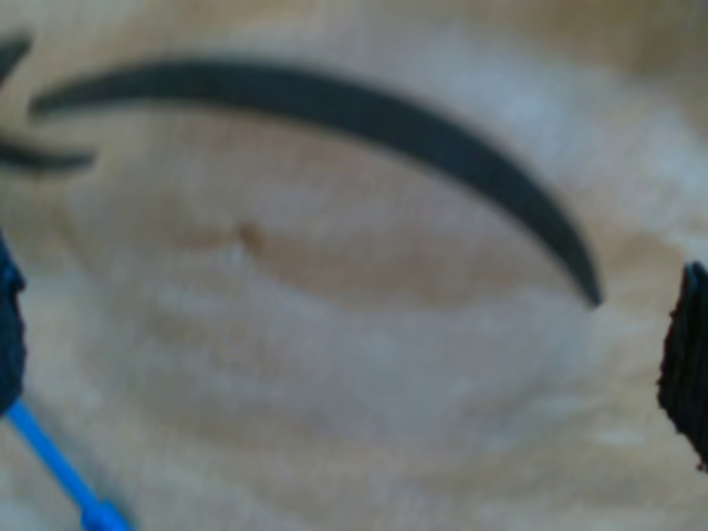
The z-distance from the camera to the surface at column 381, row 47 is 29 centimetres.
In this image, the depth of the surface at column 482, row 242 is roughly 30 centimetres.
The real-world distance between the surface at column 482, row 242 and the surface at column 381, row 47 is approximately 10 centimetres.
